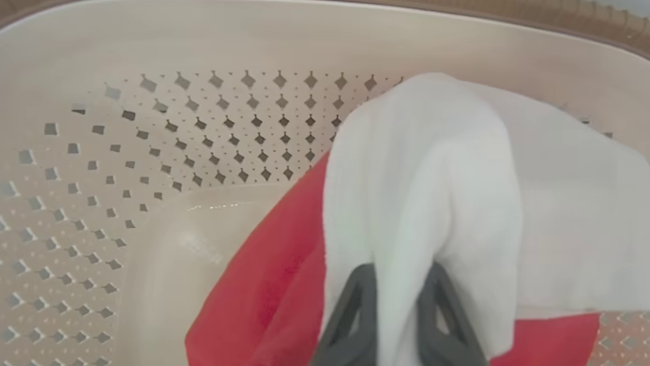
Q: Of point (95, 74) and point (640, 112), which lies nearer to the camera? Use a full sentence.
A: Checking point (95, 74) against point (640, 112), the one with less depth is point (640, 112).
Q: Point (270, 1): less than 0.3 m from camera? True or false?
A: true
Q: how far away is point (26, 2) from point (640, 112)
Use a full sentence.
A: The distance separating point (640, 112) and point (26, 2) is roughly 0.23 m.
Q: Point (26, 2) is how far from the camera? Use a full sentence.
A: The estimated depth of point (26, 2) from the camera is 0.17 m.
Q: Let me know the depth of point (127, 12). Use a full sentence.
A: The z-distance from the camera to point (127, 12) is 0.18 m.
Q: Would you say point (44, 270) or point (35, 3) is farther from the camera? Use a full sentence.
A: In terms of distance to the camera, between point (44, 270) and point (35, 3) the larger belongs to point (44, 270).
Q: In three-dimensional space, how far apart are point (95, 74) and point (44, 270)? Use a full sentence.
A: distance from point (95, 74) to point (44, 270) is roughly 0.10 m
